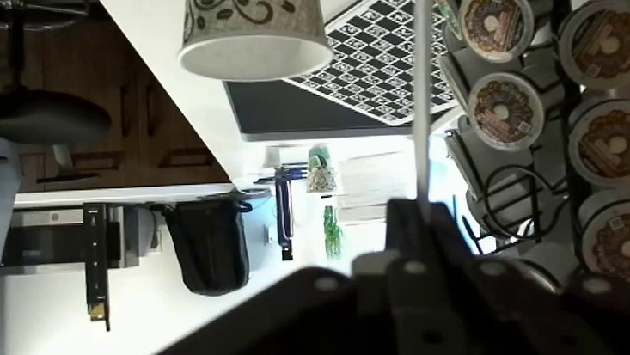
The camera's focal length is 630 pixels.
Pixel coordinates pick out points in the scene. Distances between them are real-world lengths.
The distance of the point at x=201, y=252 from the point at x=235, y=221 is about 236mm.
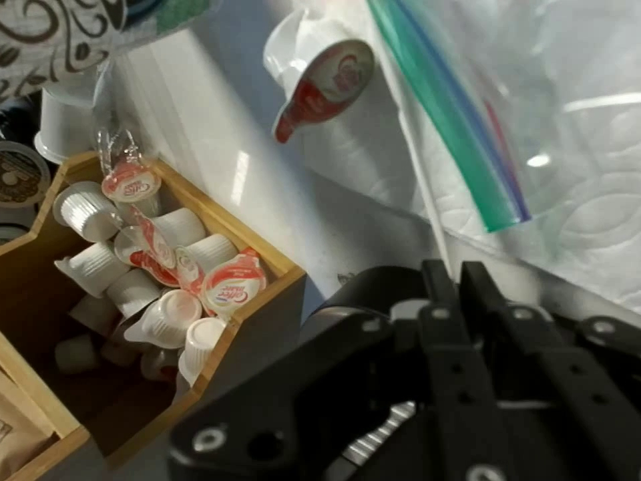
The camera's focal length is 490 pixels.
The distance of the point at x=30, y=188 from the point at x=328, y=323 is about 302mm.
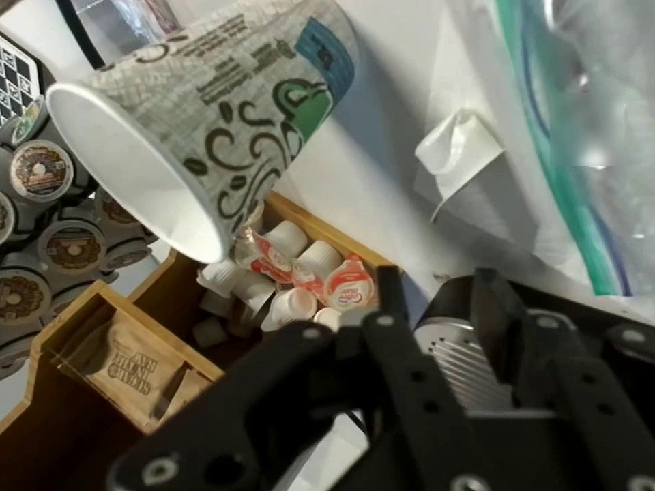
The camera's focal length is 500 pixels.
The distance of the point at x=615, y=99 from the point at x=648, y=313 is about 110mm.
